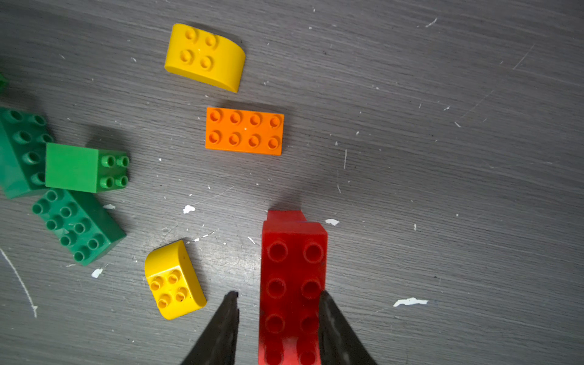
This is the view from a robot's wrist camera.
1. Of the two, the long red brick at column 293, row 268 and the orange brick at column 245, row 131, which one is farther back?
The orange brick is further away.
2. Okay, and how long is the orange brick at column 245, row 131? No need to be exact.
I make the orange brick at column 245, row 131 about 61 millimeters.
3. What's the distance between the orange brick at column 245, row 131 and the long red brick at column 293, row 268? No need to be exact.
Roughly 109 millimeters.
